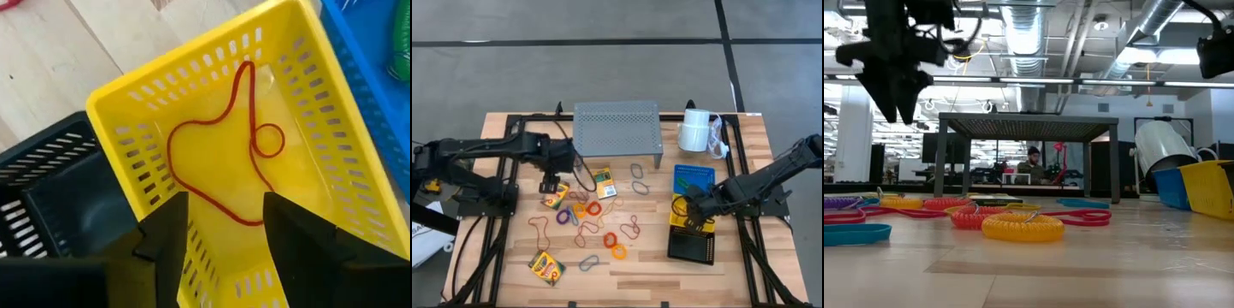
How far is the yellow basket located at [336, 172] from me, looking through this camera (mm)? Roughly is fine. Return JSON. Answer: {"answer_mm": 162}
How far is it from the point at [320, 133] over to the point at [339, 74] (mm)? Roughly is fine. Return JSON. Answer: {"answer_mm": 45}
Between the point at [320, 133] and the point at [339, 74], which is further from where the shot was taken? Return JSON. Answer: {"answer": "point at [320, 133]"}
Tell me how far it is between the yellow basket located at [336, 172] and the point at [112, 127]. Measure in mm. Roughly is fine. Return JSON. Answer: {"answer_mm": 128}
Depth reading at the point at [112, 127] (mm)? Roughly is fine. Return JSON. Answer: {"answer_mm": 141}
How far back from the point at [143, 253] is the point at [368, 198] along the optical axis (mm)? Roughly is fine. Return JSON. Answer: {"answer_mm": 78}
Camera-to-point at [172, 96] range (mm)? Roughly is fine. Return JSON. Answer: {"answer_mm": 168}
